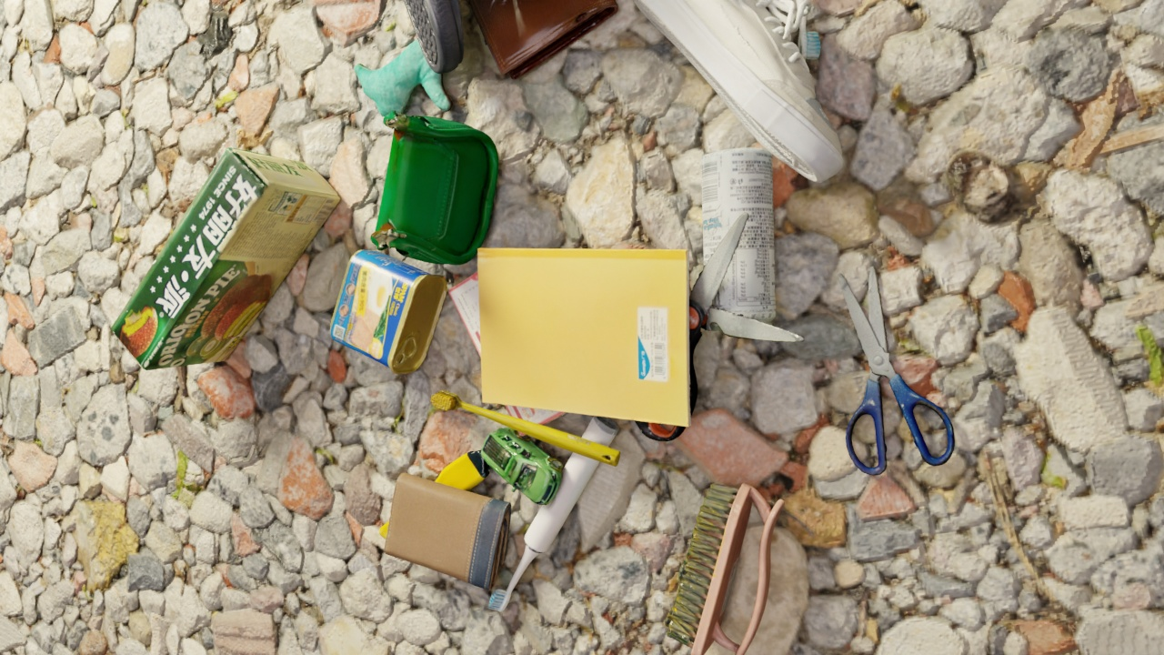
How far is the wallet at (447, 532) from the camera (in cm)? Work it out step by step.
Opposite edges: (389, 515), (506, 548)
Physical size across the view ≈ 11.7 cm
Size in the image = √((506 − 389)² + (548 − 515)²) = 122 px
Focal length ≈ 830 px
Distance from the camera = focal length × physical size ÷ size in the image = 830 × 11.7 ÷ 122 = 79.6 cm
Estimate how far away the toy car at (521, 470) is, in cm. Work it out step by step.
Opposite edges: (487, 437), (557, 490)
Physical size across the view ≈ 8.1 cm
Size in the image = √((557 − 487)² + (490 − 437)²) = 88 px
Distance from the camera = focal length × physical size ÷ size in the image = 830 × 8.1 ÷ 88 = 76.4 cm
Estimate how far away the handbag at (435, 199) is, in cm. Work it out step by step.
Opposite edges: (445, 119), (428, 262)
Physical size across the view ≈ 13.0 cm
Size in the image = √((445 − 428)² + (262 − 119)²) = 144 px
Distance from the camera = focal length × physical size ÷ size in the image = 830 × 13.0 ÷ 144 = 74.9 cm
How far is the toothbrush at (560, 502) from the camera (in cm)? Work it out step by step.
Opposite edges: (610, 420), (493, 609)
Physical size across the view ≈ 20.7 cm
Size in the image = √((610 − 493)² + (609 − 420)²) = 222 px
Distance from the camera = focal length × physical size ÷ size in the image = 830 × 20.7 ÷ 222 = 77.4 cm
